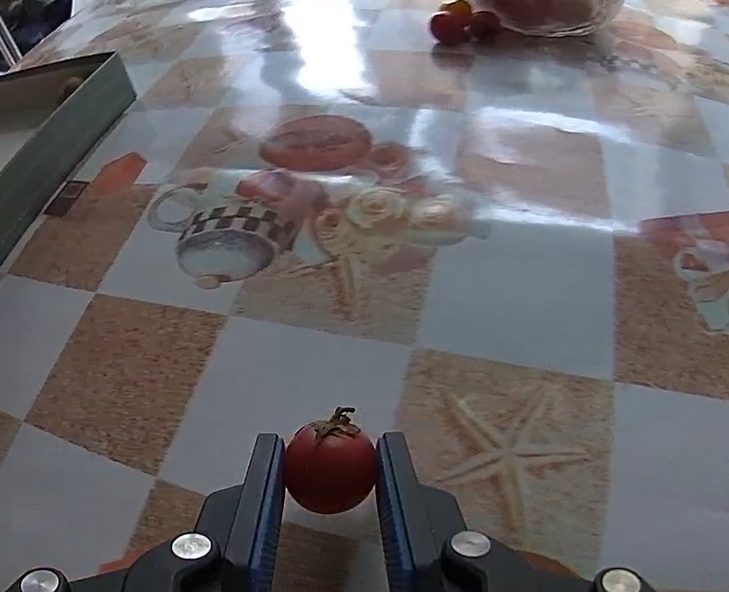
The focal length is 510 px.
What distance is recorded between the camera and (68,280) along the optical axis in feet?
0.644

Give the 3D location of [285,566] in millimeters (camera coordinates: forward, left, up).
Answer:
(122, 21, -74)

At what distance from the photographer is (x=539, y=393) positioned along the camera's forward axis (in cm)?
14.5

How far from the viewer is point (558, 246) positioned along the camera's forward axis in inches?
6.94

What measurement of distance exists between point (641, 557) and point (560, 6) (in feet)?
0.930

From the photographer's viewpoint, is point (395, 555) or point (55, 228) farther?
point (55, 228)

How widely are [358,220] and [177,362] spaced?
0.283 ft

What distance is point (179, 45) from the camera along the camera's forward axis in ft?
1.065

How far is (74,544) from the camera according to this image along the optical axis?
128 mm

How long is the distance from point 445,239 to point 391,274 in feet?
0.082

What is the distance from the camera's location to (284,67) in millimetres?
276

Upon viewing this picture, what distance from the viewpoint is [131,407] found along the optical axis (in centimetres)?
15.7

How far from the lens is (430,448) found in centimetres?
13.9

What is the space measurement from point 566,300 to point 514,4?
200 millimetres

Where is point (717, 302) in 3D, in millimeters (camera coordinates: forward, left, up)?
(155, -133, 0)

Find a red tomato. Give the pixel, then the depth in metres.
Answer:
(330, 471), 0.107 metres

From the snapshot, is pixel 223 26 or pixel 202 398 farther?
pixel 223 26

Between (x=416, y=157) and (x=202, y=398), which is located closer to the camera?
(x=202, y=398)
